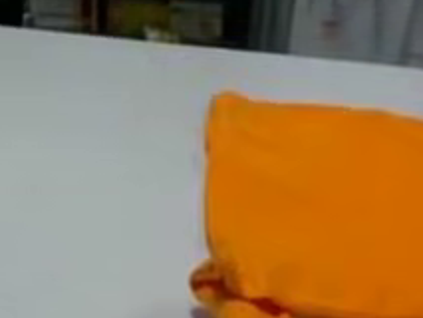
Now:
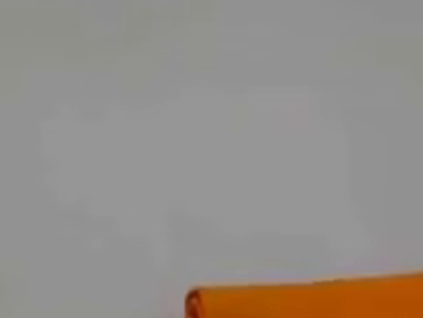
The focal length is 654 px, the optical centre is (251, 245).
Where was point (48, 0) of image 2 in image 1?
[108, 76]
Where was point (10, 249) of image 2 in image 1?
[5, 264]
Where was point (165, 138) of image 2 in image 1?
[194, 186]
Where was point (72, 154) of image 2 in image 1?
[95, 191]
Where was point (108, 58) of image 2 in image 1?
[153, 121]
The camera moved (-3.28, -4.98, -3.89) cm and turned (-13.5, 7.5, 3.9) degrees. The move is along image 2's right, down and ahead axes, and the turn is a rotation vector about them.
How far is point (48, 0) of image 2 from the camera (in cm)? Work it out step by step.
Match in image 1: (108, 76)
Lens distortion: small
Corrected for the turn = (108, 76) rotated by (13.5, -7.5, -3.9) degrees = (-23, -99)
Disparity in y = -99 - 0 = -99 px
Pixels from centre = -99 - 245 = -344 px
Depth = (focal length · move down - pixels from centre · move ahead) / disparity = (654 · (-4.98) - (-344) · (-3.89)) / (-99) = (-3256.92 - 1338.16) / (-99) = -4595.08 / (-99) = 46.4 cm
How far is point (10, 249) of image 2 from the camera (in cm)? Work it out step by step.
Match in image 1: (5, 264)
Lens distortion: small
Corrected for the turn = (5, 264) rotated by (13.5, -7.5, -3.9) degrees = (-108, 126)
Disparity in y = 126 - 249 = -123 px
Pixels from centre = 126 - 245 = -119 px
Depth = (focal length · move down - pixels from centre · move ahead) / disparity = (654 · (-4.98) - (-119) · (-3.89)) / (-123) = (-3256.92 - 462.91) / (-123) = -3719.83 / (-123) = 30.2 cm
